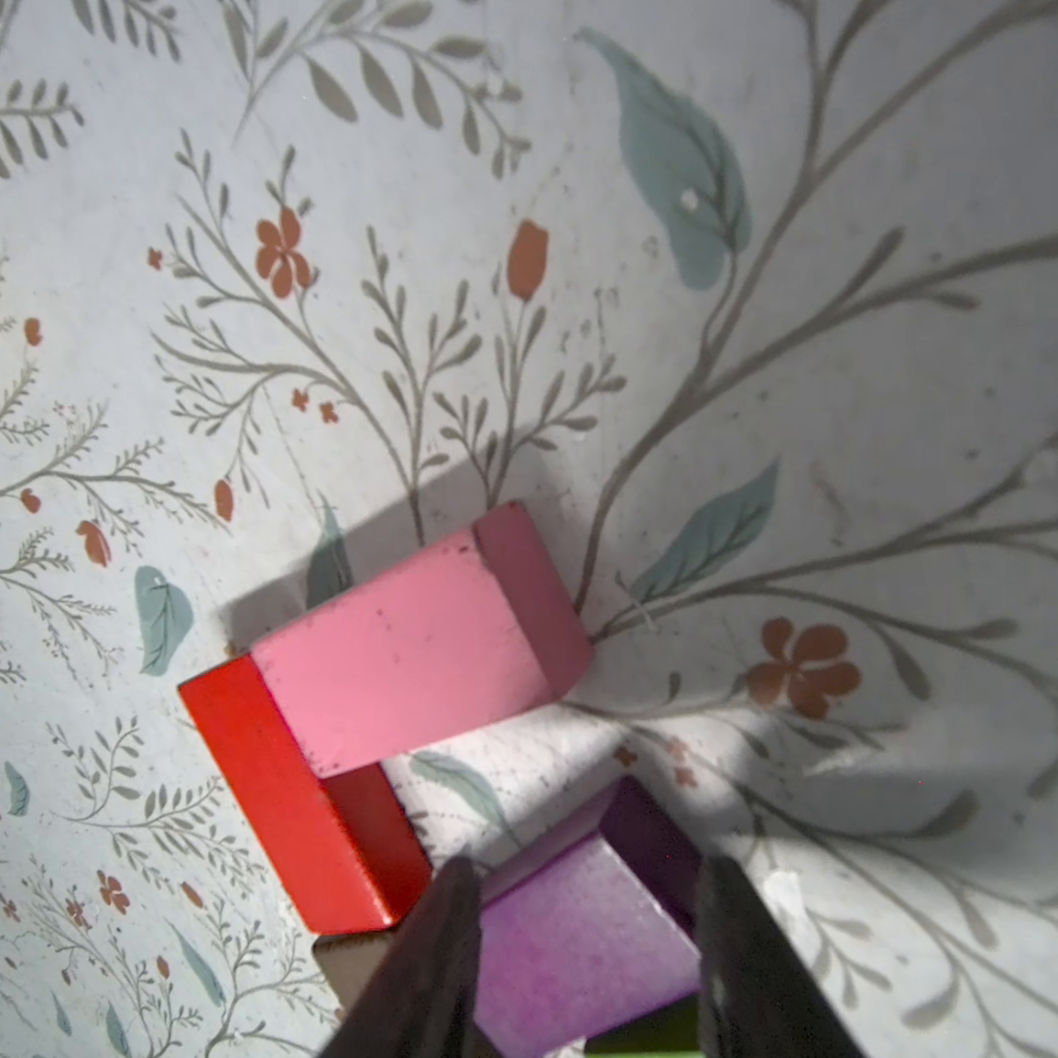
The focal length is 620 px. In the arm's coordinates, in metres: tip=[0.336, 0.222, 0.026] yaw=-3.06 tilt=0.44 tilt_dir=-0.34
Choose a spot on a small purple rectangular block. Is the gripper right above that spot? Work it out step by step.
Small purple rectangular block: at (582, 961)
Spot straight below the gripper: (611, 870)
Gap right in the picture ≈ -0.005 m
Gap up in the picture ≈ -0.020 m
Picture right, in the arm's axes = (cos(yaw), sin(yaw)) = (cos(-3.06), sin(-3.06)) = (-0.997, -0.082)
Picture up, in the arm's axes = (-sin(yaw), cos(yaw)) = (0.082, -0.997)
Move = gap right * picture right + gap up * picture up = -0.005 * (-0.997, -0.082) + (-0.020) * (0.082, -0.997) = (0.003, 0.020) m
Target = tip + move = (0.336, 0.222) + (0.003, 0.020) = (0.339, 0.242) m
Distance to move = sqrt(0.003^2 + 0.020^2) = 0.02022 m
Lined up (within 0.02 m)? 0.02022 >= 0.02, so no
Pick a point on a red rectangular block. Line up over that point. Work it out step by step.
Red rectangular block: at (285, 791)
Spot straight below the gripper: (611, 870)
Gap right in the picture ≈ -0.072 m
Gap up in the picture ≈ -0.007 m (measured parallel to the ground, though from here the point appears above the landing spot)
Picture right, in the arm's axes = (cos(yaw), sin(yaw)) = (cos(-3.06), sin(-3.06)) = (-0.997, -0.082)
Picture up, in the arm's axes = (-sin(yaw), cos(yaw)) = (0.082, -0.997)
Move = gap right * picture right + gap up * picture up = -0.072 * (-0.997, -0.082) + (-0.007) * (0.082, -0.997) = (0.071, 0.013) m
Target = tip + move = (0.336, 0.222) + (0.071, 0.013) = (0.407, 0.235) m
Distance to move = sqrt(0.071^2 + 0.013^2) = 0.072 m
Lined up before moving (within 0.02 m)? 0.072 >= 0.02, so no
